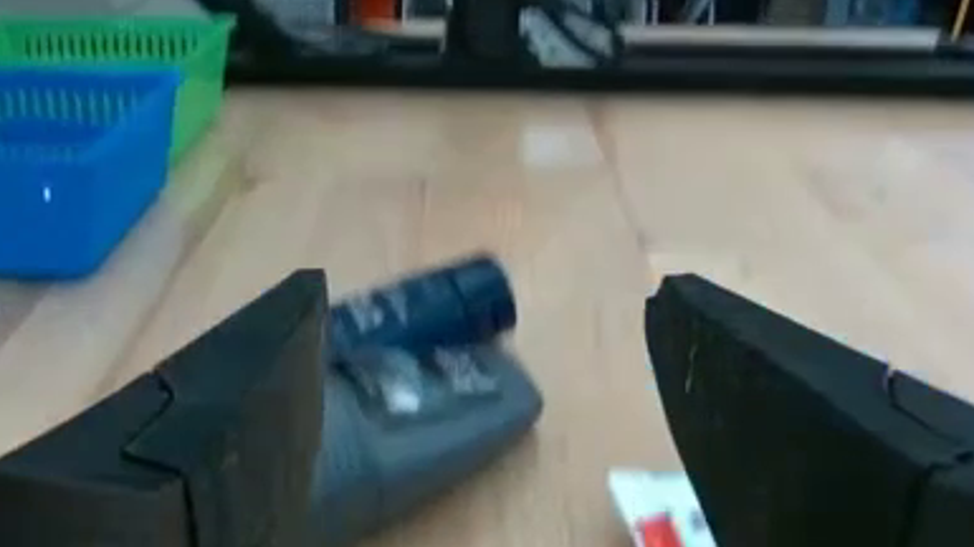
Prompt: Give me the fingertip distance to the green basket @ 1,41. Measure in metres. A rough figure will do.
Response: Approximately 0.44 m.

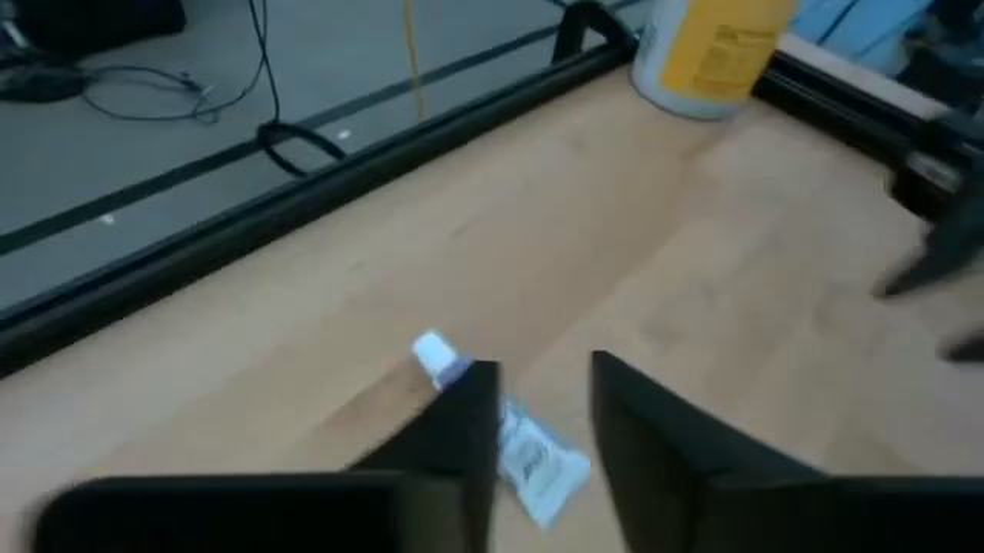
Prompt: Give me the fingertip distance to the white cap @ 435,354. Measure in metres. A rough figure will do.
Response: Approximately 0.14 m.

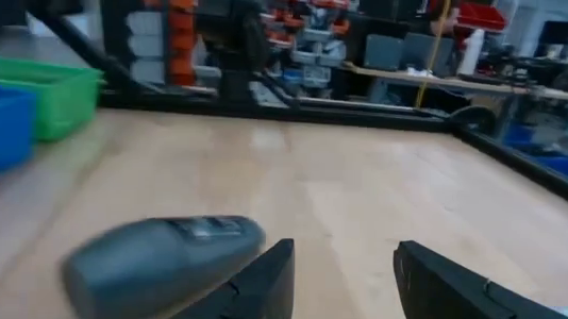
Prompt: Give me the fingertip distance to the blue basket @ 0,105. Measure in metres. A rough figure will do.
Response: Approximately 0.30 m.

